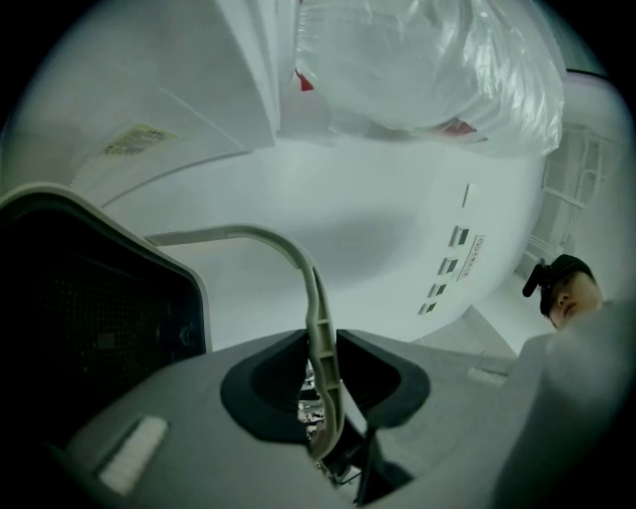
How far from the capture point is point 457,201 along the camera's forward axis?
35.6 cm

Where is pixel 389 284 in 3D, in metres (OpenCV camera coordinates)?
(0.240, 0.101, 0.470)

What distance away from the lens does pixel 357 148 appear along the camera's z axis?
0.868 feet

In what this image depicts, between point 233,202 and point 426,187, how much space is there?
0.466 m

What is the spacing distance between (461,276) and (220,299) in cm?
98.7

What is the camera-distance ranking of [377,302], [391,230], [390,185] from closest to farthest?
[390,185] < [391,230] < [377,302]

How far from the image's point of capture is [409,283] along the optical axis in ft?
1.605

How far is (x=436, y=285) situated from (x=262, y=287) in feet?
2.204

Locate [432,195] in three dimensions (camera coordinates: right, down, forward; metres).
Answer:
(0.315, -0.163, 0.338)

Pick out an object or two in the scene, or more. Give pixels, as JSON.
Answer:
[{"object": "handle", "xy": [321, 338]}]

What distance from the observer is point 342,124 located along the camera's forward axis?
23.2cm

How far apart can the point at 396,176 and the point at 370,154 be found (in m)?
0.083

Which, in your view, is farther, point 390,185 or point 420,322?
point 420,322

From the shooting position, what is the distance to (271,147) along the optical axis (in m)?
0.241

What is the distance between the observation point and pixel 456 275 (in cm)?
53.7

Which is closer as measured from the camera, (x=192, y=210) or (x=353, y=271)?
(x=192, y=210)

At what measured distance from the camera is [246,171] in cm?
25.4

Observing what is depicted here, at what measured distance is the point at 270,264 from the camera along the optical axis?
1.177 ft
